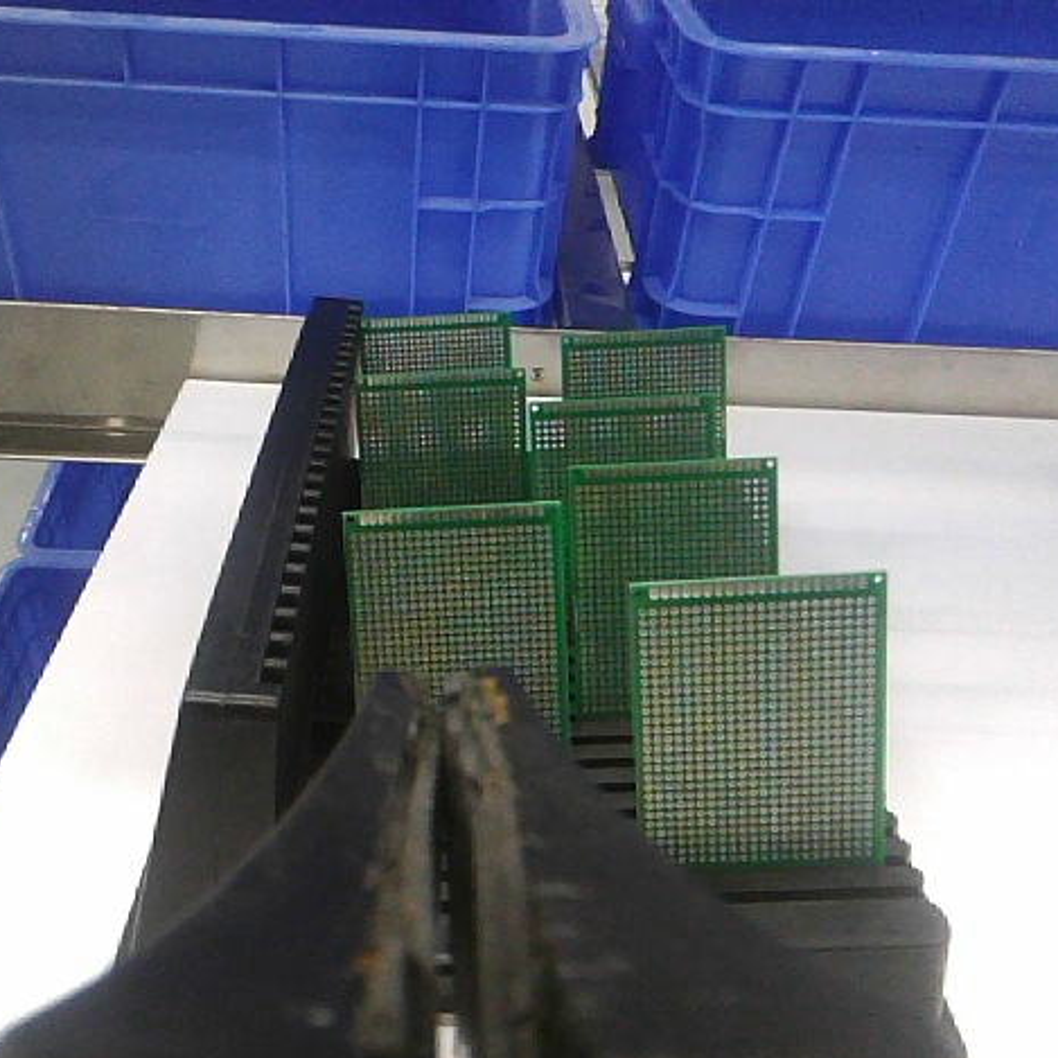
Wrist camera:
Query: Quick check: width of the boards?
A) 61 millimeters
B) 113 millimeters
Result: A
Query: Along the viewing direction, how far away is the boards?
A) 272 millimeters
B) 185 millimeters
Result: A
Query: need distance the boards at pixel (756, 713) to the rack at pixel (267, 635)
A) 121 millimeters
B) 243 millimeters
C) 486 millimeters
D) 973 millimeters
Result: A
Query: What's the z-distance of the rack from the camera?
A) 242 millimeters
B) 714 millimeters
C) 1228 millimeters
D) 416 millimeters
Result: A
